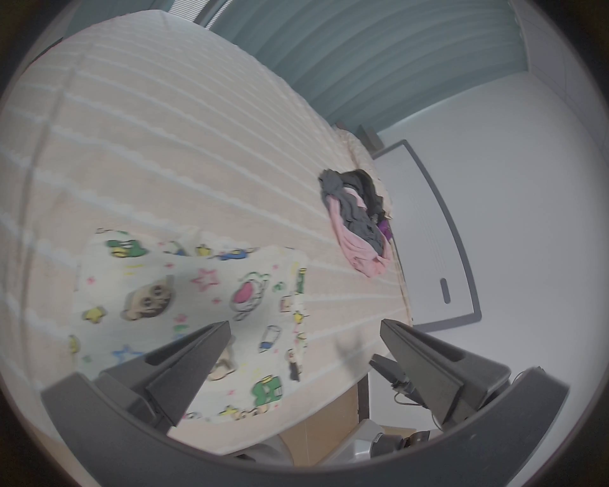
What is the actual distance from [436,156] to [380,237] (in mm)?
1073

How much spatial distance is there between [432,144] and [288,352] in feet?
5.417

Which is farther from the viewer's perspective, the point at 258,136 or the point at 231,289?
the point at 258,136

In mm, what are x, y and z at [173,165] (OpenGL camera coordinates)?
(-197, 117, -191)

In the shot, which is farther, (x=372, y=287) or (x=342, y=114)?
(x=342, y=114)

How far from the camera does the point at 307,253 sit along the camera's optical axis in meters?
0.363

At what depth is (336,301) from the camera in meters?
0.385

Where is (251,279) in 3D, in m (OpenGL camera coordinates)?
(-0.062, -0.041, -0.184)

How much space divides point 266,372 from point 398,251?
3.683 ft

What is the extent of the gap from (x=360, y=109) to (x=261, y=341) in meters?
1.837

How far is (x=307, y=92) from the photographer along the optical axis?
1.033m

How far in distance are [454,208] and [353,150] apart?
0.791m

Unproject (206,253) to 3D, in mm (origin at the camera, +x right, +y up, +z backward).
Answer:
(-131, -13, -199)

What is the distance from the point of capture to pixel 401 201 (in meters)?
1.109

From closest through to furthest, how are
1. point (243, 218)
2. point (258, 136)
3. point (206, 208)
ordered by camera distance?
point (206, 208) < point (243, 218) < point (258, 136)

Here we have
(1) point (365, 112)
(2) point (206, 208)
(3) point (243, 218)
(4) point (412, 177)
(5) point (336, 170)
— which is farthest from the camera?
(1) point (365, 112)

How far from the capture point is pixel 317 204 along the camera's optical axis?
0.471 meters

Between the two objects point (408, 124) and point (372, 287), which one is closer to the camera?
point (372, 287)

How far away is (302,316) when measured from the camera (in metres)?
0.259

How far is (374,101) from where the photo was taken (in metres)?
1.137

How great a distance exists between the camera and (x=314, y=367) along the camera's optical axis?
0.265 metres

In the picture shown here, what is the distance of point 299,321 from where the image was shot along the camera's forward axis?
9.90 inches

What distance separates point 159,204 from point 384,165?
5.104 feet
